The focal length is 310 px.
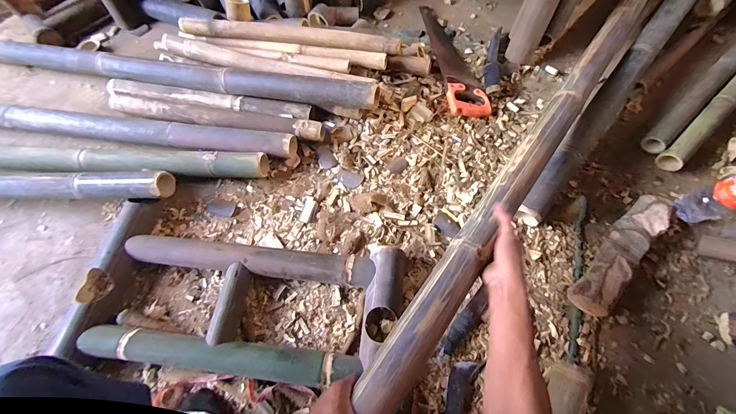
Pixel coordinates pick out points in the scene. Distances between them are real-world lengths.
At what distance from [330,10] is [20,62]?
979mm

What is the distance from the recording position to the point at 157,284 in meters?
0.74

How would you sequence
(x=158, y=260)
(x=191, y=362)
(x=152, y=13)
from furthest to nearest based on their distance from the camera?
(x=152, y=13) > (x=158, y=260) > (x=191, y=362)

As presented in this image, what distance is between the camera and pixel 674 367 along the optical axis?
63.4 centimetres

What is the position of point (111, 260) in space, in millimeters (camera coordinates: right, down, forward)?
(-581, 122, 711)

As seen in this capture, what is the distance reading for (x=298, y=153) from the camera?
86.0cm

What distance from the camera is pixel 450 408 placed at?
622 mm

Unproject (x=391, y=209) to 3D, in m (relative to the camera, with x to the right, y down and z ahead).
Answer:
(0.060, 0.007, 0.787)

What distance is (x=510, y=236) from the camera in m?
0.52

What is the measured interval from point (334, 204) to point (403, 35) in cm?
65.1

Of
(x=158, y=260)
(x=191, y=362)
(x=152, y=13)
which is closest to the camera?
(x=191, y=362)

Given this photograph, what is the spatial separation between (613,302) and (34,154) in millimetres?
1419

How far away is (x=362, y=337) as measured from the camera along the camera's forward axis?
642 mm

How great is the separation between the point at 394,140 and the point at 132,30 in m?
0.99

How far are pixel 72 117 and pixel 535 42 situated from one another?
1.33m

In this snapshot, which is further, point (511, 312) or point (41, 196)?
point (41, 196)

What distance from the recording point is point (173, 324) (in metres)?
0.70

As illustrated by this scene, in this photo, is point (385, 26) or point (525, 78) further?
point (385, 26)

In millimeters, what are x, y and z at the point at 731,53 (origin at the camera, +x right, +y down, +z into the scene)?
(1045, -441, 903)

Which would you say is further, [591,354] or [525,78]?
[525,78]

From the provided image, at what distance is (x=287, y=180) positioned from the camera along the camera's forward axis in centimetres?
84.5

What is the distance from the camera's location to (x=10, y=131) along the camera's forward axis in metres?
0.94
